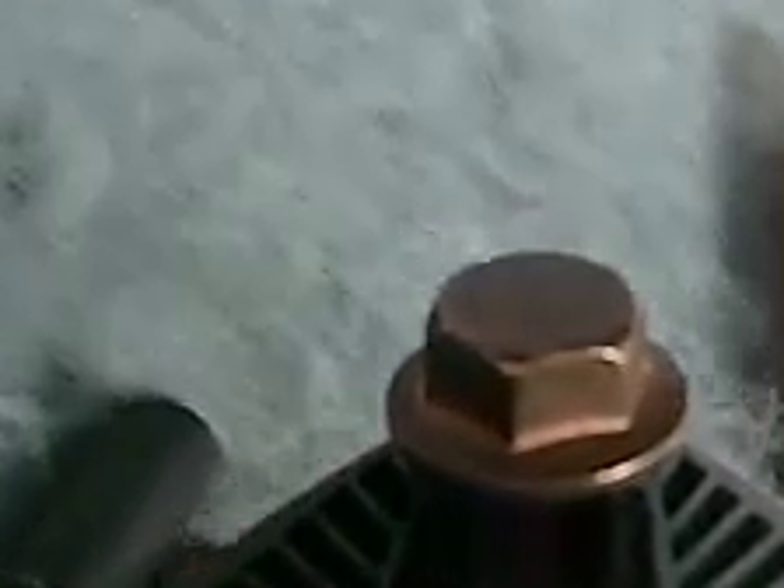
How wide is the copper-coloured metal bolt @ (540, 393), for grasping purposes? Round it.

Looks like 2 centimetres.

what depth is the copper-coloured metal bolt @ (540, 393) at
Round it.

About 11 centimetres.

